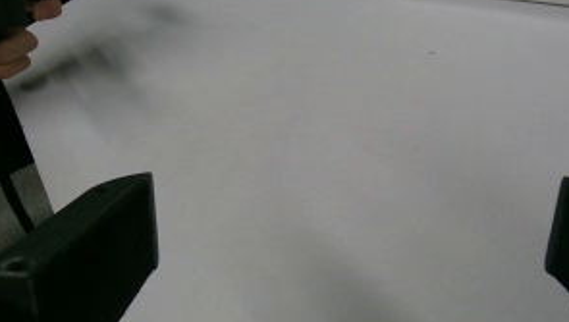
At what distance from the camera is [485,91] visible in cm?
20.2

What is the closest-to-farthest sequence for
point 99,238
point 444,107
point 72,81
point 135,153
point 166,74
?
point 99,238 → point 444,107 → point 135,153 → point 166,74 → point 72,81

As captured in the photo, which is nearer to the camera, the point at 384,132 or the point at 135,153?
the point at 384,132

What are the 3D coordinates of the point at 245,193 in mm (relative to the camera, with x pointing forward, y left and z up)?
(218, 19, -17)

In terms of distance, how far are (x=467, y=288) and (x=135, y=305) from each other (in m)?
0.15

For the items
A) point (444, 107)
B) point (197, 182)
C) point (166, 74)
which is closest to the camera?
point (444, 107)

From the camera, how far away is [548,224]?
0.15m

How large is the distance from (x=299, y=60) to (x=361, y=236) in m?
0.14

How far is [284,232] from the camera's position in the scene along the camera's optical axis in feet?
0.64

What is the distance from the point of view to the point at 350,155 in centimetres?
20.9

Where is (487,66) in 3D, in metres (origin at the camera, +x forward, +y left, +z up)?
(0.212, -0.106, 0.049)

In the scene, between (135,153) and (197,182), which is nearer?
(197,182)

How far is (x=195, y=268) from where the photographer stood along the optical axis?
7.85 inches

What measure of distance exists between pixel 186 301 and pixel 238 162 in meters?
0.08

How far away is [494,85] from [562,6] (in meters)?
0.07

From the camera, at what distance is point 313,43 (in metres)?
0.28

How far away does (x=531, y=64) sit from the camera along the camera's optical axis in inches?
7.95

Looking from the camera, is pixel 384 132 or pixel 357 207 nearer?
pixel 357 207

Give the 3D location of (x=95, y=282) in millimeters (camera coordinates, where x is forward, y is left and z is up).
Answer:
(71, 31, -20)

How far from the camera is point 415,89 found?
0.22 meters

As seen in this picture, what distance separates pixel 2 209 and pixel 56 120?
4.457 feet

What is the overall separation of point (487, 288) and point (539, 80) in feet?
0.36

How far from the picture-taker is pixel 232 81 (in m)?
0.29
